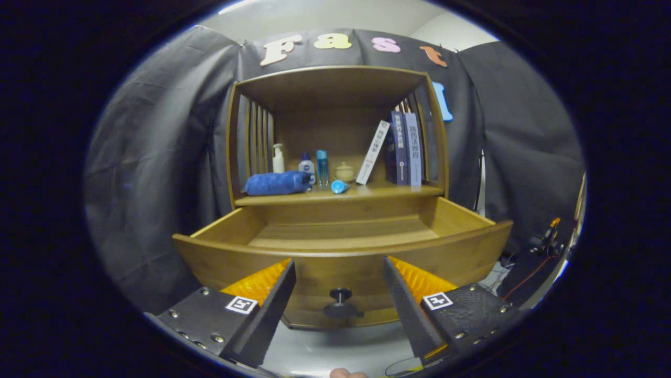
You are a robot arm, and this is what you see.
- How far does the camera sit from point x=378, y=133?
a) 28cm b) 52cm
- b
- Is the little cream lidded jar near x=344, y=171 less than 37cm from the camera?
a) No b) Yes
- a
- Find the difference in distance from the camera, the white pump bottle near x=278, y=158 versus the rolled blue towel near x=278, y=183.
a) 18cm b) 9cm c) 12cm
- a
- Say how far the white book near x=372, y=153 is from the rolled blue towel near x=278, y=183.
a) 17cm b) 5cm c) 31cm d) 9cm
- c
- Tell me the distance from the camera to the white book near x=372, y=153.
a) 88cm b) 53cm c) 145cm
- b
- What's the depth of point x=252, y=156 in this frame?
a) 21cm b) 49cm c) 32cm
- b
